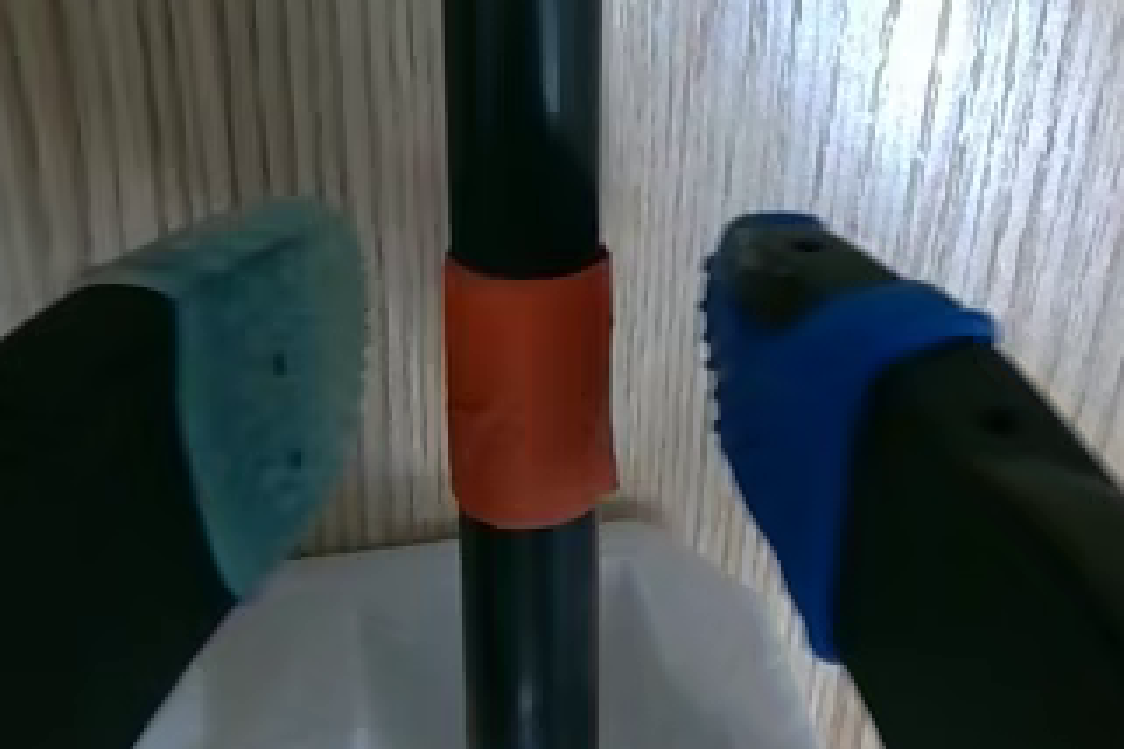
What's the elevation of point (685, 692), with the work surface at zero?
2.1 cm
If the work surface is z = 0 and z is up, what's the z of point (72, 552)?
5.1 cm
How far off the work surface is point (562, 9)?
3.4 cm
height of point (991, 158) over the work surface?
0.0 cm
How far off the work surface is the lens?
11.6 cm
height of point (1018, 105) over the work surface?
0.0 cm
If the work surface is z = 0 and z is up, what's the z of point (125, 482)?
4.6 cm
